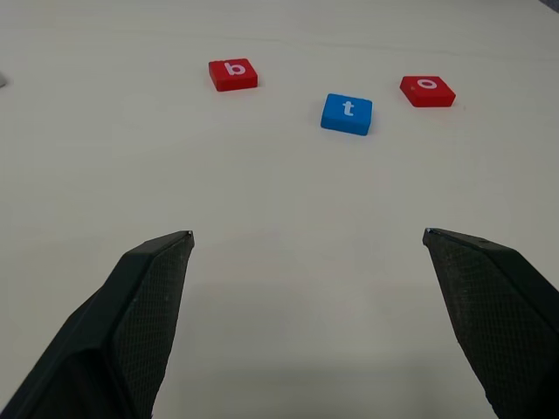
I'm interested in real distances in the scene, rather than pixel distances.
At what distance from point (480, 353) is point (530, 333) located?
0.058 feet

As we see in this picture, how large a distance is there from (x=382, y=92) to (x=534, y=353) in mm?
258

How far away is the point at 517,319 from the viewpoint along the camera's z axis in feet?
0.212

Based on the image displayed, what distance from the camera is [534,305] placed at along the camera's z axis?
61mm

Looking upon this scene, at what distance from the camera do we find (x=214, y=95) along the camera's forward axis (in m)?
0.265

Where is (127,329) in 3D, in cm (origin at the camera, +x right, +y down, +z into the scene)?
(-2.6, 2.2, 6.1)

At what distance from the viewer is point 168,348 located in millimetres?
81

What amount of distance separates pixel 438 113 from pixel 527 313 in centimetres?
23.8

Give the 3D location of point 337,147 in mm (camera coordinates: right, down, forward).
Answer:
(42, -41, 231)

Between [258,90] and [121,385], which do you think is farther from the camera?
[258,90]

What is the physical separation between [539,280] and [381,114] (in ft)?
0.704

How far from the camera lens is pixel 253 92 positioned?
27.5 centimetres

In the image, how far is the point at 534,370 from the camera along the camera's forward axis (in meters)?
0.061

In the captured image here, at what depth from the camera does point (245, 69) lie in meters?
0.273

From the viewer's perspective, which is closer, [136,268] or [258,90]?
[136,268]

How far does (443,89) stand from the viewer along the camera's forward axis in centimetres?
27.0

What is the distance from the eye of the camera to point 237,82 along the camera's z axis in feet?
0.870

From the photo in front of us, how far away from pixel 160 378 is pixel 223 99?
224 millimetres

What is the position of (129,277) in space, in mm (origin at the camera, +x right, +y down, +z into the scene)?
(-29, 14, 68)

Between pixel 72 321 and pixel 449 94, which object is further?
pixel 449 94

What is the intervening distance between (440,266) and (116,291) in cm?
8.2
